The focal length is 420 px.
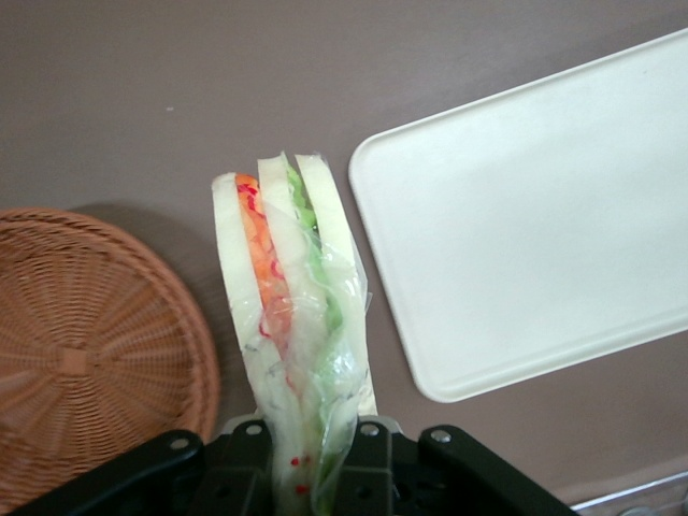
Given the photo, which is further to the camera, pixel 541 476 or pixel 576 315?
pixel 541 476

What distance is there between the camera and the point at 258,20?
1.215 ft

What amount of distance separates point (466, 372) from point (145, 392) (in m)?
0.313

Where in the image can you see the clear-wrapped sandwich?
(288, 334)

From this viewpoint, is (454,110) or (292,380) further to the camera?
(454,110)

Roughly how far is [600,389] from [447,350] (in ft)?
0.528

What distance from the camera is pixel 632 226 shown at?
0.390 metres

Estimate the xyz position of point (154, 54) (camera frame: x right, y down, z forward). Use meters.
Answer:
(-0.174, -0.189, 0.375)

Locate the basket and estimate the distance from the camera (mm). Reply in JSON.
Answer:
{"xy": [87, 348], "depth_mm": 394}

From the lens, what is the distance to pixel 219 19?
1.215 feet

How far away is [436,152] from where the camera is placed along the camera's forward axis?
0.382 m

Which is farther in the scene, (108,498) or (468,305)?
(468,305)

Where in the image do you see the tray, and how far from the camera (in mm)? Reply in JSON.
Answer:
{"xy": [538, 226], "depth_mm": 391}

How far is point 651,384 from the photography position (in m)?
0.414

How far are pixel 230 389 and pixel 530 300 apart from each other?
307 millimetres

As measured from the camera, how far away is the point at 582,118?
0.377 metres

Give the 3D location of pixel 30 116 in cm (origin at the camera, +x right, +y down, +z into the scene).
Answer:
(-29.2, -13.6, 38.3)

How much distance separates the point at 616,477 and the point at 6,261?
0.634 metres

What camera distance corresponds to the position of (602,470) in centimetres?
42.7

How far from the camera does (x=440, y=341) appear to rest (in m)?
0.406
